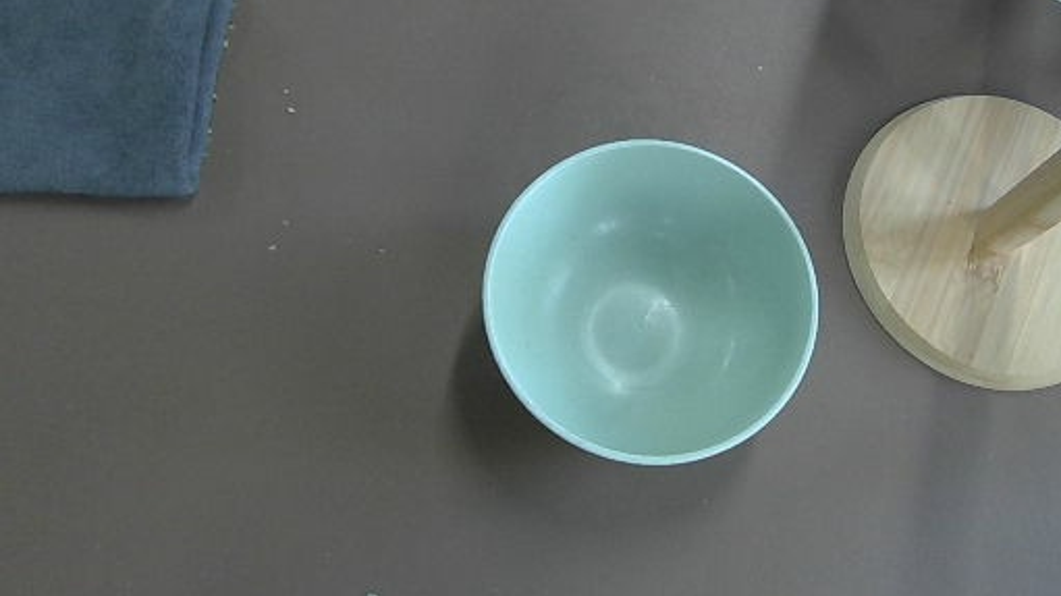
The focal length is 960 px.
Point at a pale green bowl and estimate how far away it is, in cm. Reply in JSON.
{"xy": [653, 281], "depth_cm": 42.8}
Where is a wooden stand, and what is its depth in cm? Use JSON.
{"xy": [989, 217], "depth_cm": 44.7}
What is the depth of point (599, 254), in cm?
42.3
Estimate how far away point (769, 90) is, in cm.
48.5
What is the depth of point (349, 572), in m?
0.385
